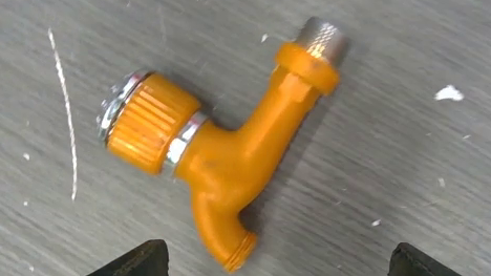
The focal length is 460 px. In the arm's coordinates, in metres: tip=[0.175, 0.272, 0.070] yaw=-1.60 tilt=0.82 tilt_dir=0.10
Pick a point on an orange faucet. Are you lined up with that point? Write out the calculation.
Orange faucet: at (157, 131)
Where the gripper would land if lowered straight down: (294, 228)
Offset right in the picture ≈ -0.047 m
Offset up in the picture ≈ 0.042 m
Picture right, in the arm's axes = (cos(yaw), sin(yaw)) = (cos(-1.60), sin(-1.60)) = (-0.029, -1.000)
Picture up, in the arm's axes = (-sin(yaw), cos(yaw)) = (1.000, -0.029)
Move = offset right × picture right + offset up × picture up = -0.047 × (-0.029, -1.000) + 0.042 × (1.000, -0.029) = (0.043, 0.046) m
Target = tip + move = (0.175, 0.272) + (0.043, 0.046) = (0.218, 0.318) m
Distance to move = √(0.043² + 0.046²) = 0.063 m
Lined up (within 0.02 m)? 0.063 ≥ 0.02, so no
